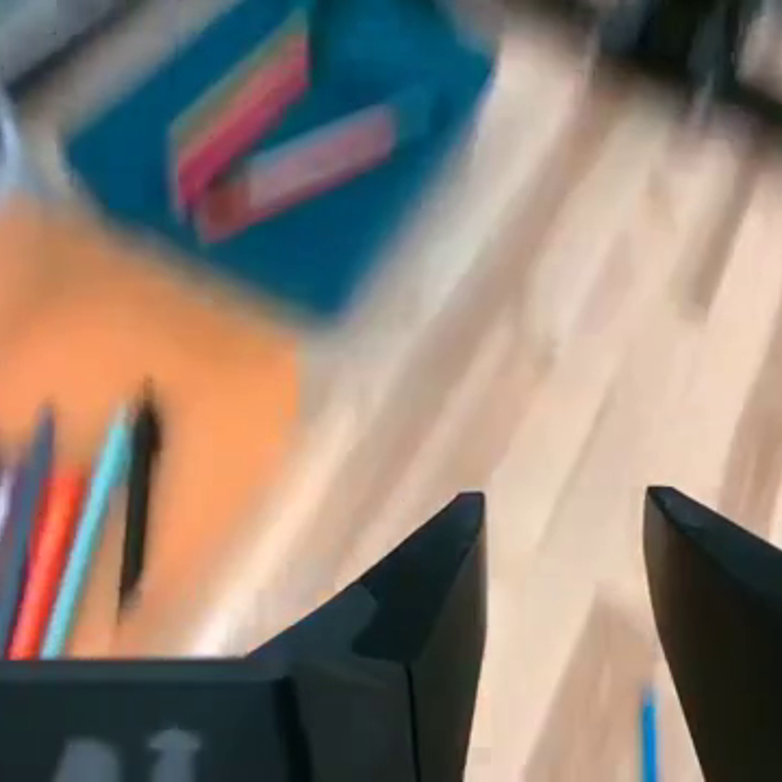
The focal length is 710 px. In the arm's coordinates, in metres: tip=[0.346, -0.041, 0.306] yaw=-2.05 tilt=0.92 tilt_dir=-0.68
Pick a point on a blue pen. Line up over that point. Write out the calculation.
Blue pen: pixel (111, 463)
Spot straight below the gripper: (365, 732)
Offset right in the picture ≈ -0.153 m
Offset up in the picture ≈ 0.129 m
Picture right, in the arm's axes = (cos(yaw), sin(yaw)) = (cos(-2.05), sin(-2.05)) = (-0.461, -0.887)
Picture up, in the arm's axes = (-sin(yaw), cos(yaw)) = (0.887, -0.461)
Move = offset right × picture right + offset up × picture up = -0.153 × (-0.461, -0.887) + 0.129 × (0.887, -0.461) = (0.185, 0.076) m
New position = tip + move = (0.346, -0.041) + (0.185, 0.076) = (0.531, 0.035) m
Distance to move = √(0.185² + 0.076²) = 0.200 m
Lined up to begin with (within 0.02 m)? 0.200 ≥ 0.02, so no
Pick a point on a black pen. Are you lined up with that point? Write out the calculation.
Black pen: pixel (146, 437)
Spot straight below the gripper: (365, 732)
Offset right in the picture ≈ -0.139 m
Offset up in the picture ≈ 0.146 m
Picture right, in the arm's axes = (cos(yaw), sin(yaw)) = (cos(-2.05), sin(-2.05)) = (-0.461, -0.887)
Picture up, in the arm's axes = (-sin(yaw), cos(yaw)) = (0.887, -0.461)
Move = offset right × picture right + offset up × picture up = -0.139 × (-0.461, -0.887) + 0.146 × (0.887, -0.461) = (0.194, 0.056) m
New position = tip + move = (0.346, -0.041) + (0.194, 0.056) = (0.540, 0.015) m
Distance to move = √(0.194² + 0.056²) = 0.202 m
Lined up (within 0.02 m)? 0.202 ≥ 0.02, so no
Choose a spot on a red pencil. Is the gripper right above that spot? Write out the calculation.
Red pencil: pixel (68, 478)
Spot straight below the gripper: (365, 732)
Offset right in the picture ≈ -0.173 m
Offset up in the picture ≈ 0.119 m
Picture right, in the arm's axes = (cos(yaw), sin(yaw)) = (cos(-2.05), sin(-2.05)) = (-0.461, -0.887)
Picture up, in the arm's axes = (-sin(yaw), cos(yaw)) = (0.887, -0.461)
Move = offset right × picture right + offset up × picture up = -0.173 × (-0.461, -0.887) + 0.119 × (0.887, -0.461) = (0.185, 0.099) m
New position = tip + move = (0.346, -0.041) + (0.185, 0.099) = (0.531, 0.058) m
Distance to move = √(0.185² + 0.099²) = 0.210 m
Lined up (within 0.02 m)? 0.210 ≥ 0.02, so no
